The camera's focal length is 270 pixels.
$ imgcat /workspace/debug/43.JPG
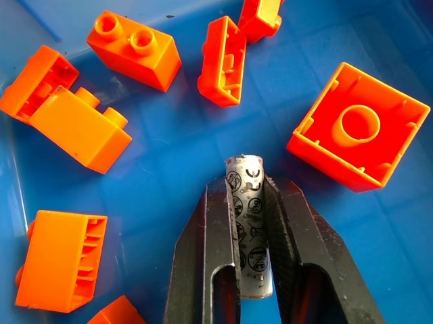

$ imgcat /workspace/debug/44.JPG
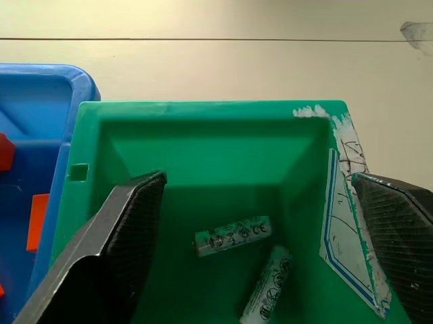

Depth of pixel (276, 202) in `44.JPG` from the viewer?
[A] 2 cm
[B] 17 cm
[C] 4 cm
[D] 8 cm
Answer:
B
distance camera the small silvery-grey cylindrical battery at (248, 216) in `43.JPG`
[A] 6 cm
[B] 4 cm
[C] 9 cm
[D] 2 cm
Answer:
C
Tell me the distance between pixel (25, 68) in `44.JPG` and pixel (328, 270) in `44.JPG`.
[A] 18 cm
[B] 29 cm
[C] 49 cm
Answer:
A
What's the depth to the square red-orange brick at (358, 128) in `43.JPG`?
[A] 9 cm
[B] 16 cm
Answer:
A
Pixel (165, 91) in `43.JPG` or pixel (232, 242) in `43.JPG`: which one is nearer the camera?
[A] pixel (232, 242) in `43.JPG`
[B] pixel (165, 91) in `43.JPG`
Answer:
A
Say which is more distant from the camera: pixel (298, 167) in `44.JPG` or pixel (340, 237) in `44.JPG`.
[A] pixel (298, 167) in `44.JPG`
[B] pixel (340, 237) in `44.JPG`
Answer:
A
